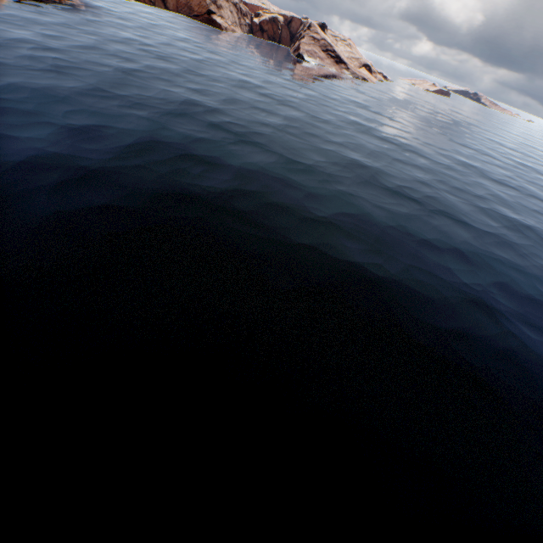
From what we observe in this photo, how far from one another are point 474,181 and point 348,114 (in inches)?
953

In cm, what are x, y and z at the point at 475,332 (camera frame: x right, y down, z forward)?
(1182, 351, 1573)

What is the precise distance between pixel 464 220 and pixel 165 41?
61130mm

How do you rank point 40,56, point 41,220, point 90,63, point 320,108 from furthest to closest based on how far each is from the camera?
point 320,108 > point 90,63 > point 40,56 > point 41,220

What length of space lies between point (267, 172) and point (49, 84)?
2127 cm

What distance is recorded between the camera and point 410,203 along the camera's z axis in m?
27.1

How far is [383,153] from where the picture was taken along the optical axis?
122 feet

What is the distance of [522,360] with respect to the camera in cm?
1510

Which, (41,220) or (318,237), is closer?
(41,220)

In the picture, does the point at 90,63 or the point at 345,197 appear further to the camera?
the point at 90,63

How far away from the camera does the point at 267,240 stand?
16719 millimetres

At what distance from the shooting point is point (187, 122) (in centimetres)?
2661

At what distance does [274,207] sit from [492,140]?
88.5m

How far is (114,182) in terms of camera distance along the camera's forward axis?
16656mm

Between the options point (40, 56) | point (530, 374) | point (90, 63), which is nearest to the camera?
point (530, 374)

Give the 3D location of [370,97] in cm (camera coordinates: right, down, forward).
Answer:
(2626, -4632, 7212)

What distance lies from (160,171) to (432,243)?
21685 mm

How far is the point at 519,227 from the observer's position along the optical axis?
99.8 feet

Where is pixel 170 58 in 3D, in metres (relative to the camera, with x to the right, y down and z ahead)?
(-16.10, -33.76, 43.12)

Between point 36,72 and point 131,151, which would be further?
point 36,72

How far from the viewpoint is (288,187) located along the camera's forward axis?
73.9ft

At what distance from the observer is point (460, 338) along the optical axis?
1497cm

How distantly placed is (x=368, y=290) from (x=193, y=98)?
30792mm
